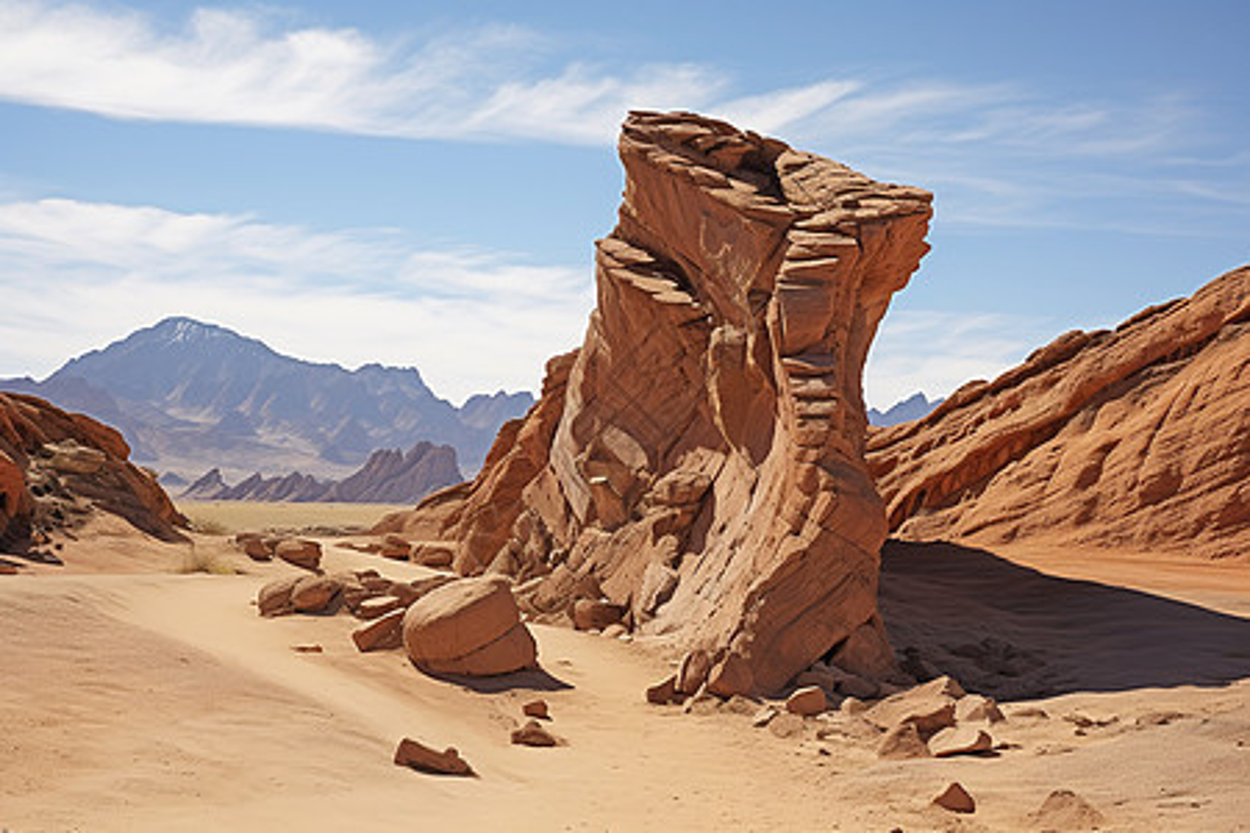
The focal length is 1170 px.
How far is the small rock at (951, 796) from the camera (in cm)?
671.5
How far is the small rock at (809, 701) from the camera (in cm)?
971.1
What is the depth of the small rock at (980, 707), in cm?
910.9
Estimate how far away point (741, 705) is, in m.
10.02
